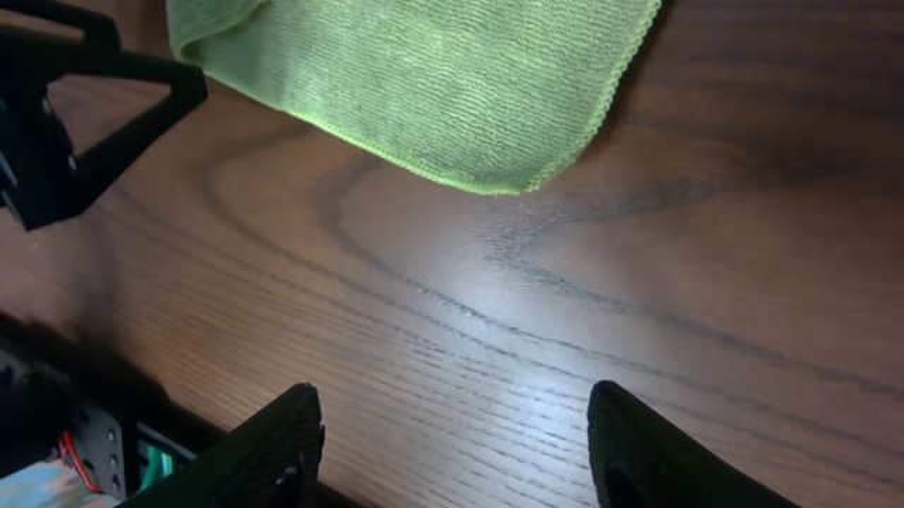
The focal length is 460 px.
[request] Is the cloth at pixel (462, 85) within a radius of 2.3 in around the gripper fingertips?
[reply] No.
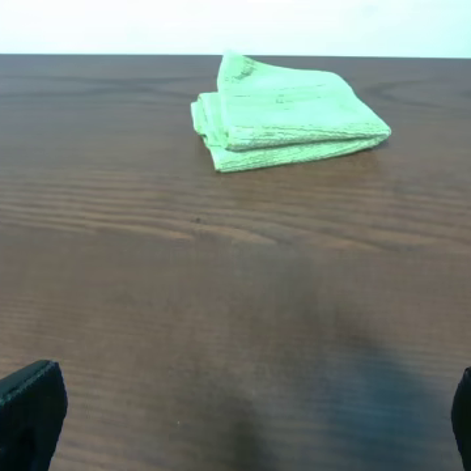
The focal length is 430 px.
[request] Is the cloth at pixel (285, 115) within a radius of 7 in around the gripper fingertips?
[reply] No.
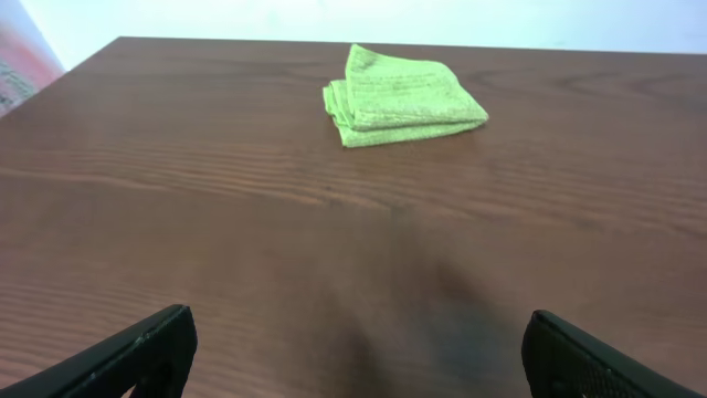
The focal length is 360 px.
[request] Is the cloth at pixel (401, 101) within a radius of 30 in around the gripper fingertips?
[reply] Yes.
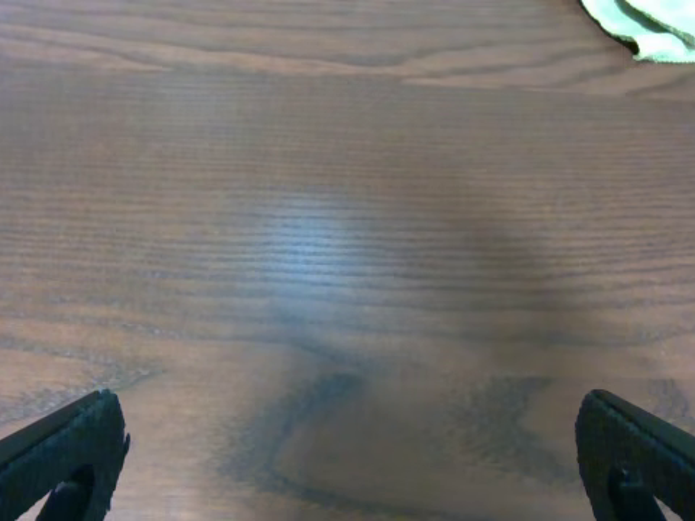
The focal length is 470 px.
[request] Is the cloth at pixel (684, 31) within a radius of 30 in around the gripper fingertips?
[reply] Yes.
